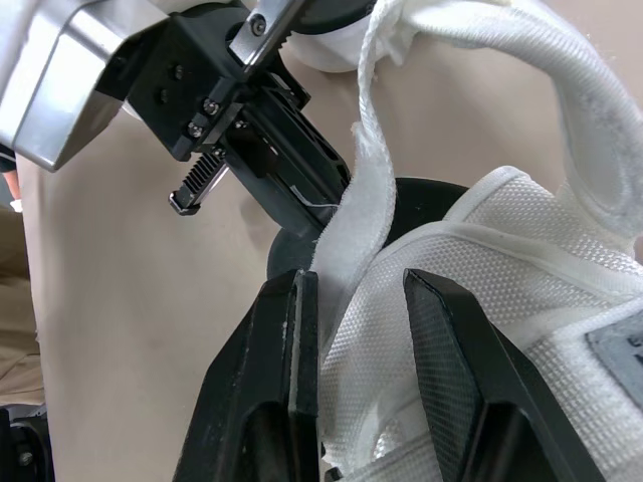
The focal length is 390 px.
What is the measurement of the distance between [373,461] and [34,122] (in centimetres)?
11.3

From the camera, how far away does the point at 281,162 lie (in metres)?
0.138

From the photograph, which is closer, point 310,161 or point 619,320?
point 619,320

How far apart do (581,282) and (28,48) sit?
5.43 inches

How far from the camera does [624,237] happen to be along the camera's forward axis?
0.316ft

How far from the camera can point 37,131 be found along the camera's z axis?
0.307 feet

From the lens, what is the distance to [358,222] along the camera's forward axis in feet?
0.316

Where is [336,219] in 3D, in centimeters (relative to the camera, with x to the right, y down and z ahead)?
(0.3, -0.6, 10.1)

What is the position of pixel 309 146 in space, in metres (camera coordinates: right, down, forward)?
(-0.005, -0.033, 0.137)

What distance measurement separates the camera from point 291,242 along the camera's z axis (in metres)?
0.164

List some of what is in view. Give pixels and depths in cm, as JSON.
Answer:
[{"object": "thin white strap", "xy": [354, 201], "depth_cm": 9.8}]

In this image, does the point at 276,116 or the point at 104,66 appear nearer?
the point at 104,66

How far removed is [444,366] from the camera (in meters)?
0.071

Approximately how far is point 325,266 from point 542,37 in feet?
0.210

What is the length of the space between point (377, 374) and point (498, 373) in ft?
0.140

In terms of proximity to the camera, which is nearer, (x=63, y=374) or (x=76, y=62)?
(x=76, y=62)

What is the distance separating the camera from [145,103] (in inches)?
5.17

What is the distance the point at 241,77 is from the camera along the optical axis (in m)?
0.125
